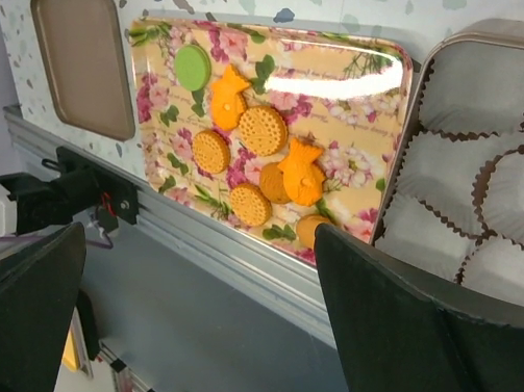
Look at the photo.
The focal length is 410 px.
Q1. For someone standing opposite the camera and facing it, is the orange fish-shaped cookie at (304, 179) to their right or left of the white paper cup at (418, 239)?
A1. Right

Q2. Suppose the orange fish-shaped cookie is slid to the right in the camera's view while the gripper stays still. Relative to the gripper, is the orange fish-shaped cookie moving away from it or toward it?
A2. Away from it

Q3. Which direction, left or right, would a camera pan that heads toward the white paper cup?
A3. Right

